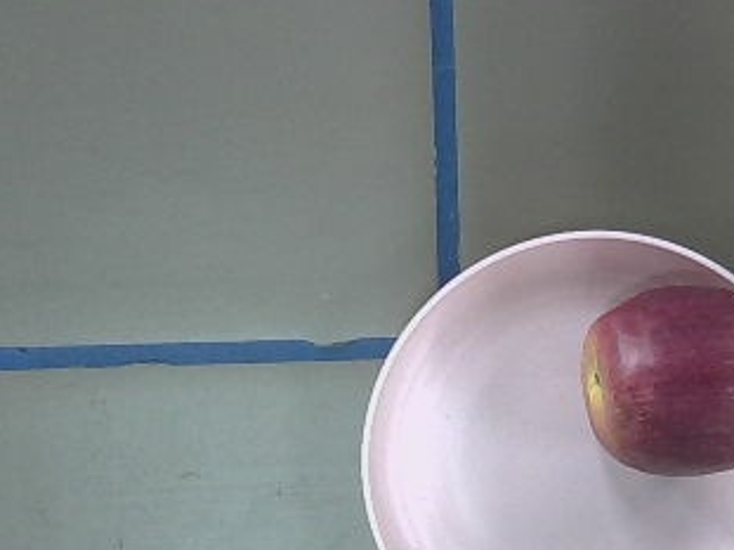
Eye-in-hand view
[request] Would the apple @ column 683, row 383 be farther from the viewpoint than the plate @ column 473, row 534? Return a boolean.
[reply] False
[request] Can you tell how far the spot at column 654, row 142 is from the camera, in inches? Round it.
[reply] 19 in.
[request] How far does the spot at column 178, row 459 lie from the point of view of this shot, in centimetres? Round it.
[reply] 50 cm.
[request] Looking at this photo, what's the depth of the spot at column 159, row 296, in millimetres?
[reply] 499 mm.
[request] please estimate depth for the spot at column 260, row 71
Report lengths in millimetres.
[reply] 492 mm.
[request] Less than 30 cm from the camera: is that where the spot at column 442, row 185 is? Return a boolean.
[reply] False
